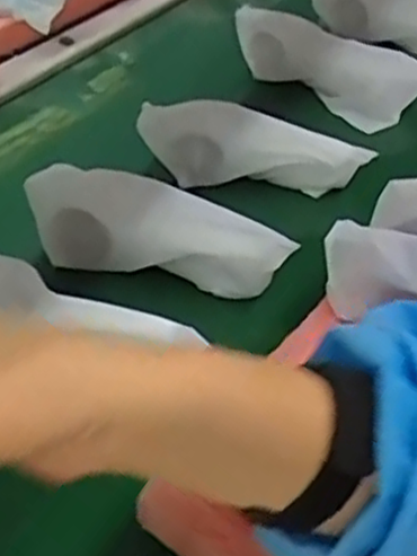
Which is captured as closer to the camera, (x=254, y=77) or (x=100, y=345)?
(x=100, y=345)

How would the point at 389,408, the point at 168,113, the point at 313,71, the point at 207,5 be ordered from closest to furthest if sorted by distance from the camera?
the point at 389,408, the point at 168,113, the point at 313,71, the point at 207,5

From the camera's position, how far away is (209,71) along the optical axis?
1133mm

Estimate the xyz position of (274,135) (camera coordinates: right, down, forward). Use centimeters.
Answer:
(5.5, -11.6, 66.2)

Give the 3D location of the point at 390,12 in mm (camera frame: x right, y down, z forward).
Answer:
(200, -290, 875)

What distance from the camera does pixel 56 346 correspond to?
0.930 feet

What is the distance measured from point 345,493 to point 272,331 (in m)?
0.29

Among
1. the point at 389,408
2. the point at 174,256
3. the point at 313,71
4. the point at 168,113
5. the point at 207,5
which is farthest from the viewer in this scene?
the point at 207,5

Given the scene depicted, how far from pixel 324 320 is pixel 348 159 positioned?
19.7cm

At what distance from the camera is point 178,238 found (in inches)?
22.72

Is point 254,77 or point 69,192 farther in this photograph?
point 254,77

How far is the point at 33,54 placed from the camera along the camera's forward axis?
0.85 metres

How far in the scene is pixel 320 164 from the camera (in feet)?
2.18

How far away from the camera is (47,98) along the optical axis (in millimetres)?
899

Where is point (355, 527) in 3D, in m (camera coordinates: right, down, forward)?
(0.061, 0.103, 0.327)

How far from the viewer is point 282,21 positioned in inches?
32.36

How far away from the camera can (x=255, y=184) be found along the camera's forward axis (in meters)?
0.70

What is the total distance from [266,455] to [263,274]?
0.28 meters

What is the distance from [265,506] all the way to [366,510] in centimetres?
4.1

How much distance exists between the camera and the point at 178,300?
604mm

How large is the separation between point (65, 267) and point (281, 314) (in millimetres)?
163

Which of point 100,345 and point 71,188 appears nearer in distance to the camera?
point 100,345

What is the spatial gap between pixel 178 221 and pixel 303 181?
0.503 ft
